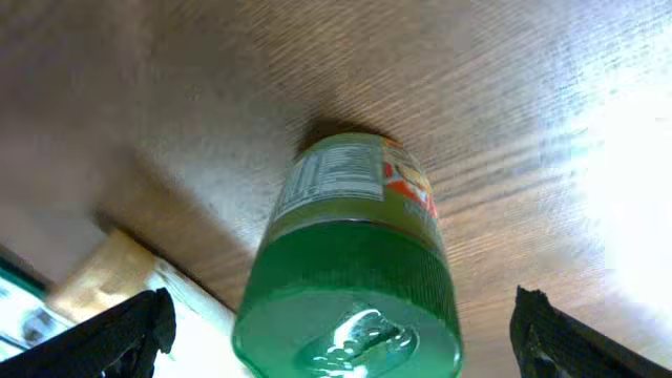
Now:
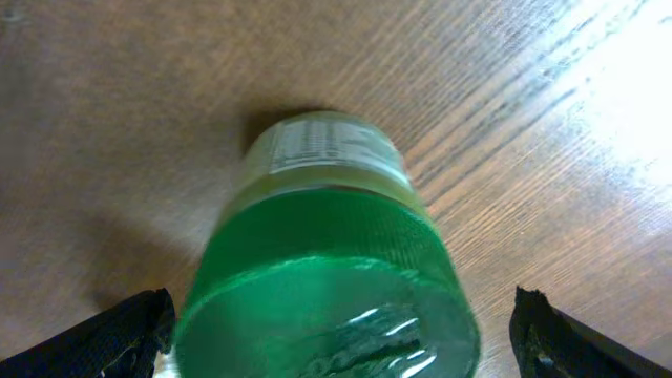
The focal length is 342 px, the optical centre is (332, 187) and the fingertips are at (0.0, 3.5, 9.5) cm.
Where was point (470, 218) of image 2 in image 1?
[477, 236]
